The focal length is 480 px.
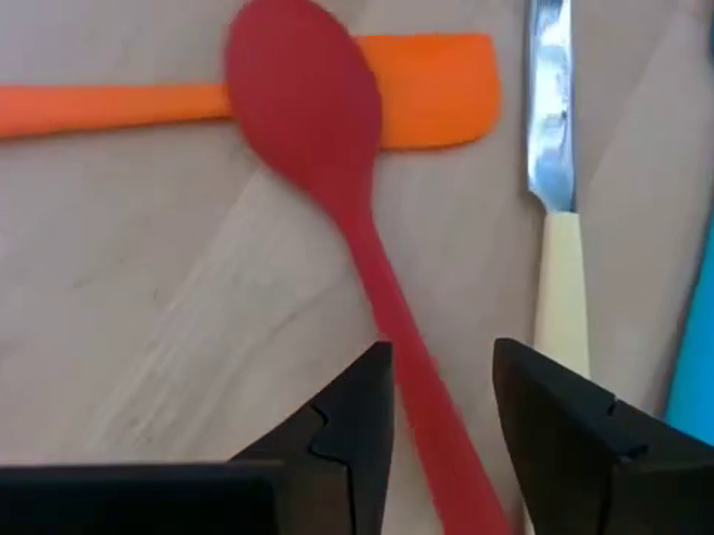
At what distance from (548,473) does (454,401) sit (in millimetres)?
68

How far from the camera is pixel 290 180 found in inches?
5.78

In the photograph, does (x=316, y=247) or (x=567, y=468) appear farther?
(x=316, y=247)

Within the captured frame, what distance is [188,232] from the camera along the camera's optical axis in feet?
0.48

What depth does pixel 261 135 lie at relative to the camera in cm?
14.5

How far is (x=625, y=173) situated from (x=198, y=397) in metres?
0.15

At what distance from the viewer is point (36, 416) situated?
0.452ft

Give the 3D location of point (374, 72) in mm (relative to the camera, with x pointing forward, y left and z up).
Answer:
(154, -6, 62)

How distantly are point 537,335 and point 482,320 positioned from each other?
0.02 meters

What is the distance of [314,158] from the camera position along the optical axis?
145 millimetres

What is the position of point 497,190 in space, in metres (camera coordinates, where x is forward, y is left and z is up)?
(0.153, -0.046, 0.025)

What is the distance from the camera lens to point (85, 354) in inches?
5.54

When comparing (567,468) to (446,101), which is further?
(446,101)

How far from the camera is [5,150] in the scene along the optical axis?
0.486 ft

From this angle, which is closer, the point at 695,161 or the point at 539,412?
the point at 539,412

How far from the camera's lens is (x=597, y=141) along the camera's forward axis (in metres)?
0.16

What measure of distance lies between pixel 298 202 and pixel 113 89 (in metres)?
0.06
